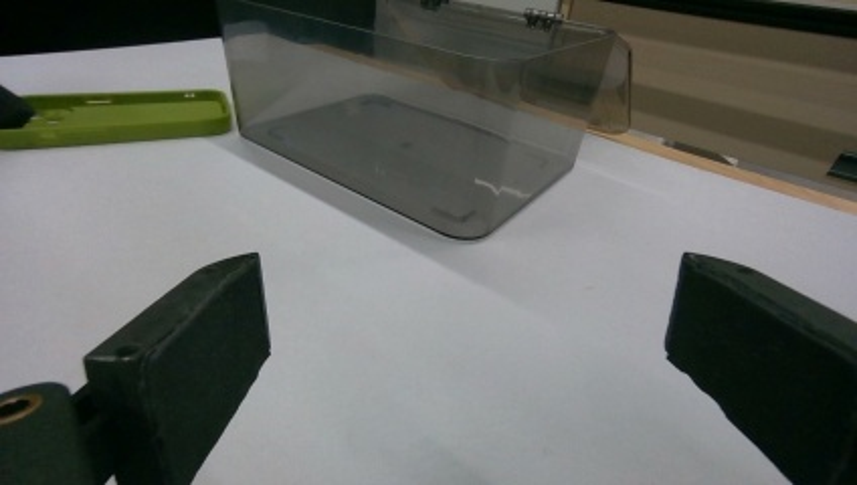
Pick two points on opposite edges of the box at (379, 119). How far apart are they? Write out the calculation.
Actual size: about 33.8 cm
Endpoints: (239, 119), (627, 119)
Size in the image = 627 - 239 = 388 px
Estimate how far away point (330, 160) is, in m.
0.280
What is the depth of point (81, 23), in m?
0.886
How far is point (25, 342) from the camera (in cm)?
16.7
